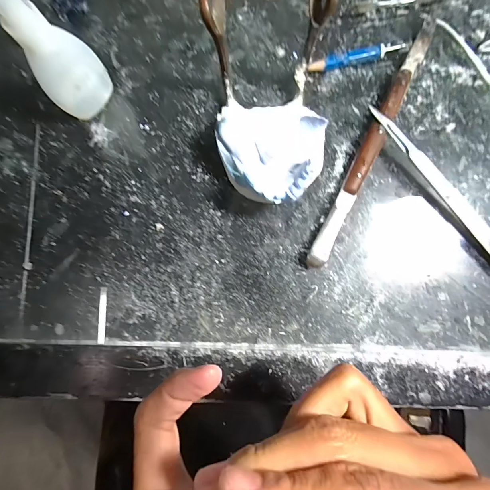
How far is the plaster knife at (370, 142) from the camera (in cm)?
18.0
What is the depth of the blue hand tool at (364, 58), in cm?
18.6
